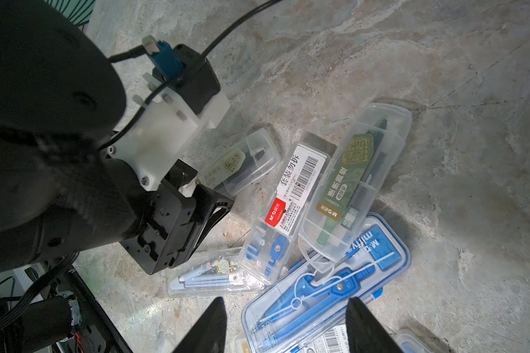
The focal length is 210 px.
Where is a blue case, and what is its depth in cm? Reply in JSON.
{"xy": [299, 308], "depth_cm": 19.0}
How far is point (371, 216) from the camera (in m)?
0.18
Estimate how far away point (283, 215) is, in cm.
20.2
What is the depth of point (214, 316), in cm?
8.1
